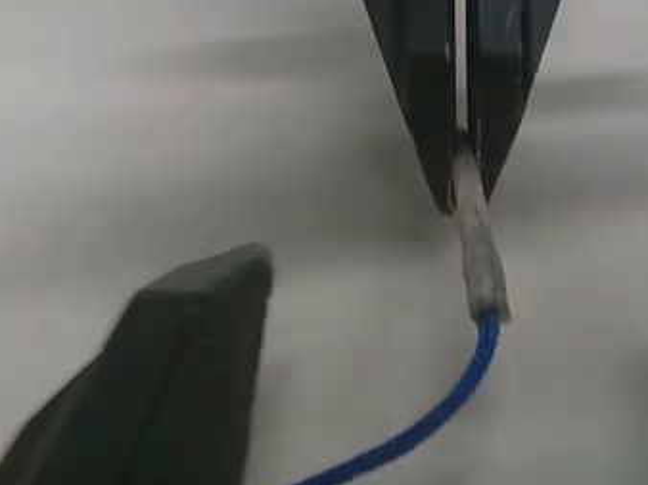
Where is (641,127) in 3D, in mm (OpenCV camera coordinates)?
(68, -25, 155)

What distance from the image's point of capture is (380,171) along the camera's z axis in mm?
150

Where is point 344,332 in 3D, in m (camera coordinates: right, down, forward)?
(0.004, 0.015, 0.126)

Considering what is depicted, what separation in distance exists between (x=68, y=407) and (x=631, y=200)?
0.109 m

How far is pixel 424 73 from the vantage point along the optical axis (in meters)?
0.113

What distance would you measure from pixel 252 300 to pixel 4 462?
3.4 centimetres

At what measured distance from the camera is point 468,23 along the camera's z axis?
4.53 inches

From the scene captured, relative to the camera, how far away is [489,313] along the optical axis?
0.284 ft

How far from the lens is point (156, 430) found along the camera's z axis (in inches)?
2.49

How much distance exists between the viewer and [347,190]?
0.148m

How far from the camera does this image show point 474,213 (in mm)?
98

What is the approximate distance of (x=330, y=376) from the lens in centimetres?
12.1

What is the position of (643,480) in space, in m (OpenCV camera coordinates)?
(0.044, 0.033, 0.101)

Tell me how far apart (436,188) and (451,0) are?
0.102ft

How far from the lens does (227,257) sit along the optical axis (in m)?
0.094
